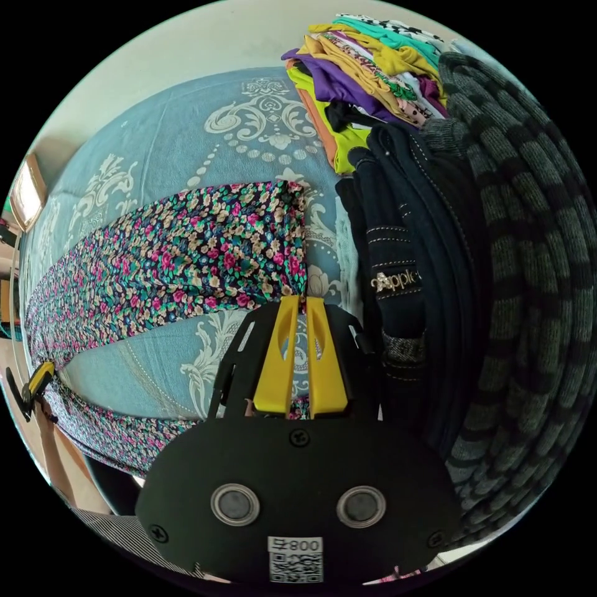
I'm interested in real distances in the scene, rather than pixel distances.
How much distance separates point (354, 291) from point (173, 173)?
368 millimetres

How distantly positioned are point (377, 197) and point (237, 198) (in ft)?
0.632

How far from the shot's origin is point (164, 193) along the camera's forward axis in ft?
0.692

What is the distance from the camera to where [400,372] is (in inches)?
4.39

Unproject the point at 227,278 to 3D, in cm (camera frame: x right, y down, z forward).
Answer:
(-9.4, -3.4, 21.3)

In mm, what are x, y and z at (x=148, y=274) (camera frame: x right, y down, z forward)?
(-224, -44, 198)

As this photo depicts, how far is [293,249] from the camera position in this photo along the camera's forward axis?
0.723 feet

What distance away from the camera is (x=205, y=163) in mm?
218

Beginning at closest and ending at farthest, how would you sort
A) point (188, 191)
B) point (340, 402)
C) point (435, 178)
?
point (340, 402) → point (435, 178) → point (188, 191)

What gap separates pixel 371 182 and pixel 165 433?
0.455 metres

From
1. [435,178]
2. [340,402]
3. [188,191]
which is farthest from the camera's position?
[188,191]

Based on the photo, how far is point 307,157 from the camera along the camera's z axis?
23.8cm

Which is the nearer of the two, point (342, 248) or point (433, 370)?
point (433, 370)

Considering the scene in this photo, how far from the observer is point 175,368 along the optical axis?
0.702ft

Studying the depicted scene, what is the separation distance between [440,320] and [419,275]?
0.120 ft

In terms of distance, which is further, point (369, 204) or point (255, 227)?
point (255, 227)

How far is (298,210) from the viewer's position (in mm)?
229

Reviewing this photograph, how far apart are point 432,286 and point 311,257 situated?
0.544ft

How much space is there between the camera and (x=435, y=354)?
10.3cm

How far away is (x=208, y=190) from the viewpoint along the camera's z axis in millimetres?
212

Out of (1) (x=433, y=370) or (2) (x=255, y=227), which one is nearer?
(1) (x=433, y=370)

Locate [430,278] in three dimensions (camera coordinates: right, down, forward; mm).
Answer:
(93, -18, 103)

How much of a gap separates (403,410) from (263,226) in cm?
25.7
